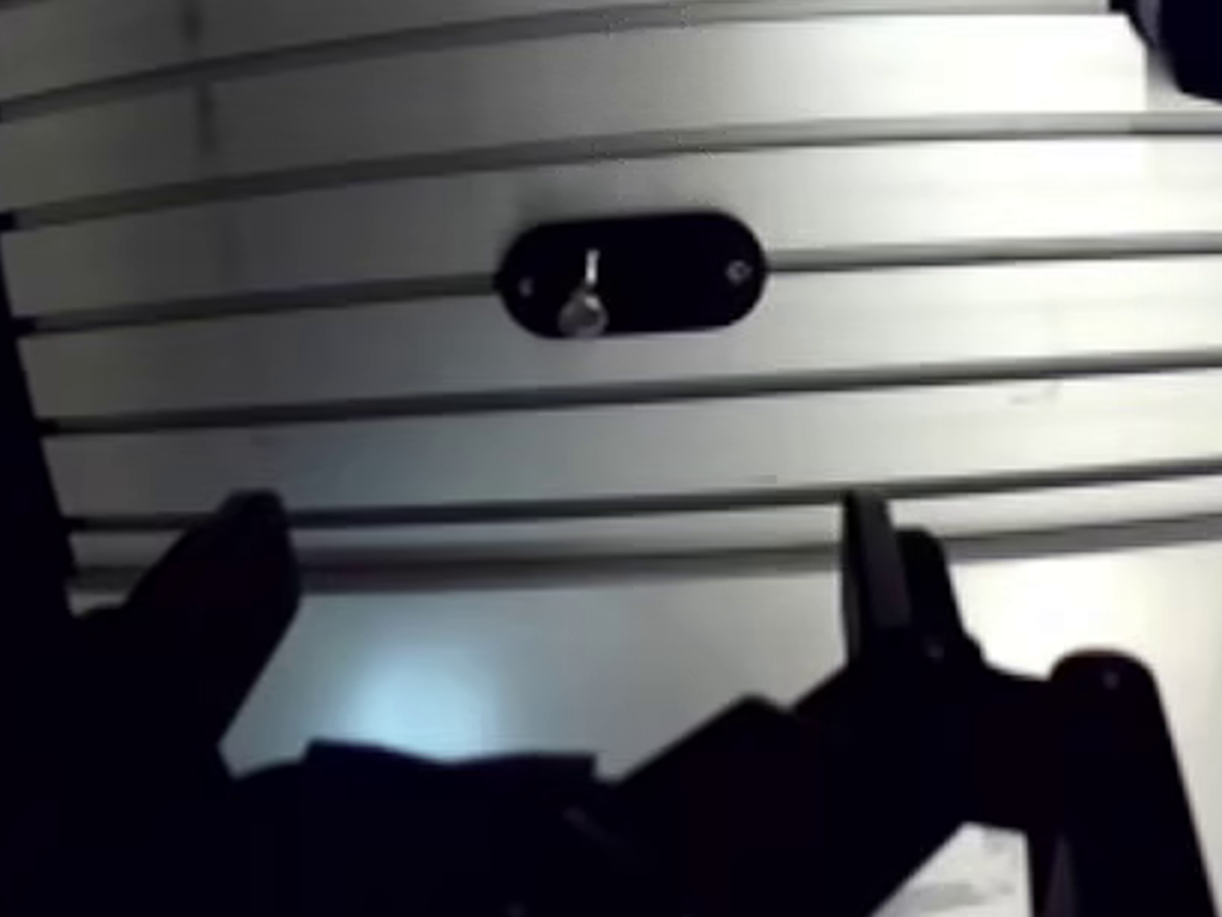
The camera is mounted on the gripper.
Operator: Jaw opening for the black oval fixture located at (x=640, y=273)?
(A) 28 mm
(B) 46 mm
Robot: B
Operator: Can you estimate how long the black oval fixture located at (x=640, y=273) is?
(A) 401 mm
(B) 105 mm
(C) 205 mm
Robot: B
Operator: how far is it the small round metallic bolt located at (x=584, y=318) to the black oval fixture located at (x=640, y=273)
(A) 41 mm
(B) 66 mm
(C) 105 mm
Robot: A
